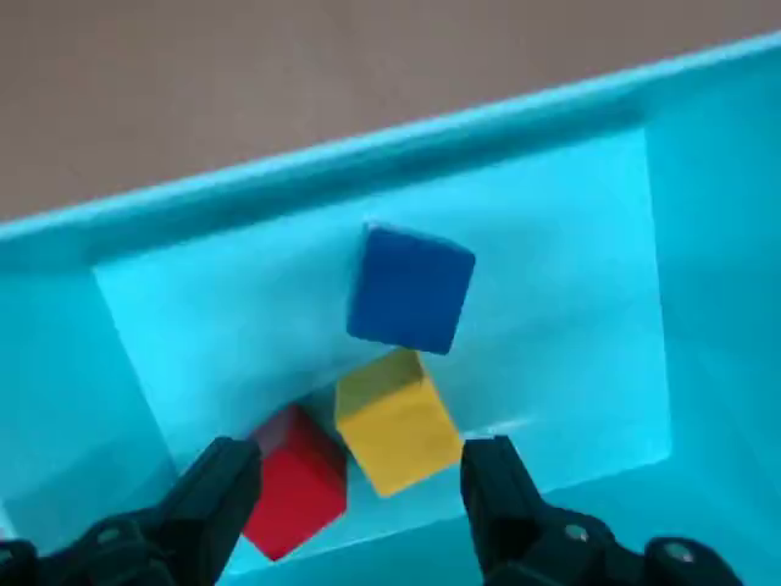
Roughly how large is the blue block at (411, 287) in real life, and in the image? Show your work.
Actual size ≈ 5.1 cm
Endpoints: (399, 344), (423, 233)
Size in pixels = sqrt((423 - 399)^2 + (344 - 233)^2) = 114 px
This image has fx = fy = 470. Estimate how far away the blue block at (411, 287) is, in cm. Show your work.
Distance = focal length * actual size / size in pixels = 470 * 5.1 / 114 = 21.0 cm
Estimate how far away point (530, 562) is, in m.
0.08
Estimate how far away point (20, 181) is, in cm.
22.7
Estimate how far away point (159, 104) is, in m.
0.23
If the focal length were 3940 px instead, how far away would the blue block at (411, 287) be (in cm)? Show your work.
Distance = focal length * actual size / size in pixels = 3940 * 5.1 / 114 = 176.3 cm
